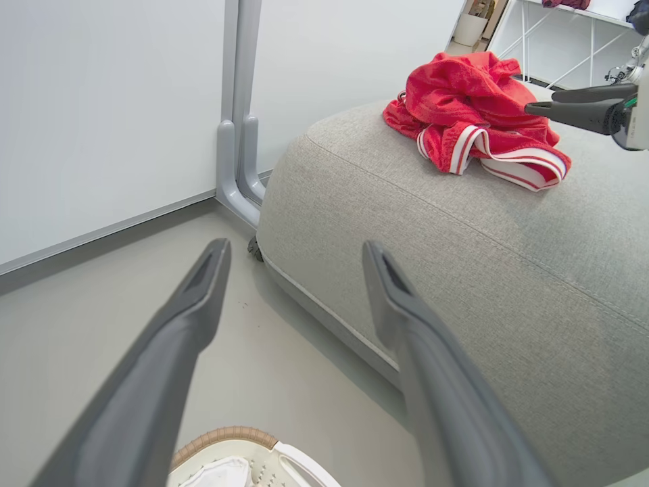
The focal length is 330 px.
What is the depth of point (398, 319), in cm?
8.0
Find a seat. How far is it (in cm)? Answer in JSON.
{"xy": [462, 270], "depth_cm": 34.7}
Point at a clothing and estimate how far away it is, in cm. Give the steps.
Position in the image: (462, 95)
Endpoints: (420, 65), (556, 184)
Span in the image = sqrt((556 - 420)^2 + (184 - 65)^2) = 181 px
True span ≈ 20.3 cm
Distance = focal length * true span / span in the image = 330 * 20.3 / 181 = 37.0 cm
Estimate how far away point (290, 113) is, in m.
0.807
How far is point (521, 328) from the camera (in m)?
0.322
